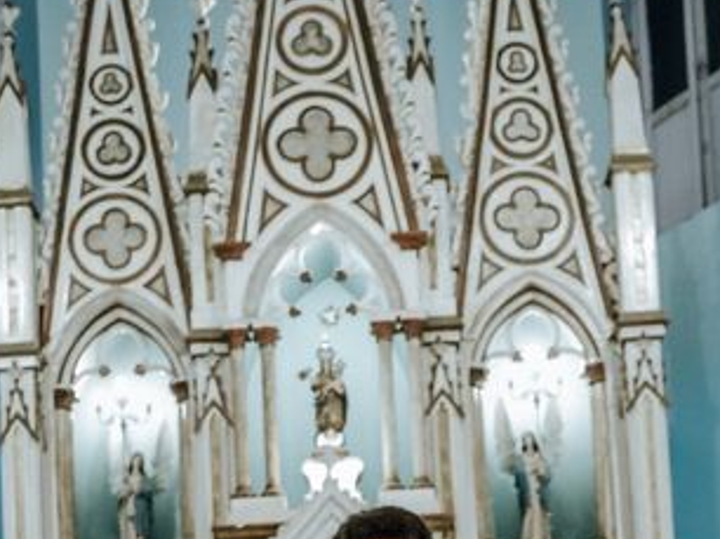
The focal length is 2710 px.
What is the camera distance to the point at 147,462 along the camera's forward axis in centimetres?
1356

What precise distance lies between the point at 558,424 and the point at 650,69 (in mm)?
3010

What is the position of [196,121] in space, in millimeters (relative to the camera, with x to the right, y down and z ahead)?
(-823, -746, 13666)

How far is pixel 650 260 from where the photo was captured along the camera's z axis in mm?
13428

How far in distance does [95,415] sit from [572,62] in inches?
143

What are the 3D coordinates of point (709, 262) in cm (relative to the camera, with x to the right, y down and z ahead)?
(186, -4, 1451)

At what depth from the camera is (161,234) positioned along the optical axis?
13687 millimetres

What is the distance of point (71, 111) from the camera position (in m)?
13.8

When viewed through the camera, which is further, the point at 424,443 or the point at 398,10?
the point at 398,10

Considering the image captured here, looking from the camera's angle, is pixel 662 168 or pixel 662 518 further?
pixel 662 168

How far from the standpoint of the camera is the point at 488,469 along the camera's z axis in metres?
13.6

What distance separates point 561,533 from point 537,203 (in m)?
1.65

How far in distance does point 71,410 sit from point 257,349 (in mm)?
985

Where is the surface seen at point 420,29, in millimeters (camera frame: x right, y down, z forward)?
(303, -1213, 13749)

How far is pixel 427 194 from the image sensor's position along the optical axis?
44.5 feet

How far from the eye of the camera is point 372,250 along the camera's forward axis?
44.2 feet

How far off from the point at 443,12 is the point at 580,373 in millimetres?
2999

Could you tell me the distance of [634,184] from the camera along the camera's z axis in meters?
13.5

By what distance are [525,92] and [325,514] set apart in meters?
2.48

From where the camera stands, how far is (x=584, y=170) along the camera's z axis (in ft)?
44.6
